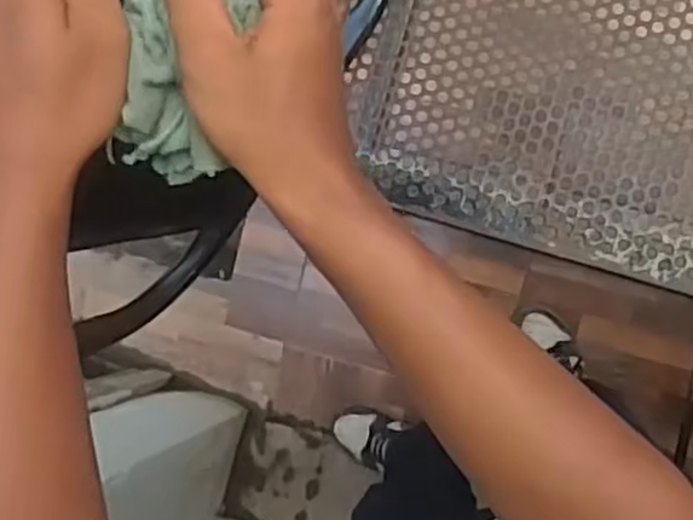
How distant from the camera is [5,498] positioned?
30.8 centimetres

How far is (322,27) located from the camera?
0.331 metres

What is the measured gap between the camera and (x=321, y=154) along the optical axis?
0.337m

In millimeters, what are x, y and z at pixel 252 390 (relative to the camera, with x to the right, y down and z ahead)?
(-160, 237, 1490)

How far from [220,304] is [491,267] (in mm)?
508

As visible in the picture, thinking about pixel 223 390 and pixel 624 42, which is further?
pixel 223 390

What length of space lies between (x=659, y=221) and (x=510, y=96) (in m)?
0.164

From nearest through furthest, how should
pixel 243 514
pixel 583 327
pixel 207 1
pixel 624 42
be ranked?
pixel 207 1, pixel 624 42, pixel 583 327, pixel 243 514

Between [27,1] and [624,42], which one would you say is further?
[624,42]

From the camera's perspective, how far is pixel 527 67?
0.639 meters

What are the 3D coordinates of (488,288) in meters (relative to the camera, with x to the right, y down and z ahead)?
(0.251, 0.049, 1.329)

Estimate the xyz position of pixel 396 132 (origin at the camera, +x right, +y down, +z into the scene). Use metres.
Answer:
(0.046, -0.109, 0.664)

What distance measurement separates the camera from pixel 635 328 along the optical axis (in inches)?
53.00

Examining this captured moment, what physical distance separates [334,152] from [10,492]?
0.575ft

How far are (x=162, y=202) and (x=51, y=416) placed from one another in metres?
0.429

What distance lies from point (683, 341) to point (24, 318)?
125.1 cm

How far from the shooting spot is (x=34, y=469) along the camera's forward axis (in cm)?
31.5

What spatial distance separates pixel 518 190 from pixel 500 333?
0.323 m

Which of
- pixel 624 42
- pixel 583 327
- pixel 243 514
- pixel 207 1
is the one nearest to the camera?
pixel 207 1

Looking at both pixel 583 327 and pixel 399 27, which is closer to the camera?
pixel 399 27

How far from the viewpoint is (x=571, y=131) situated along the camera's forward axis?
0.620m

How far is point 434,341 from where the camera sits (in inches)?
13.07

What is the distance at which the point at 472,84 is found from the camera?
65.2 cm
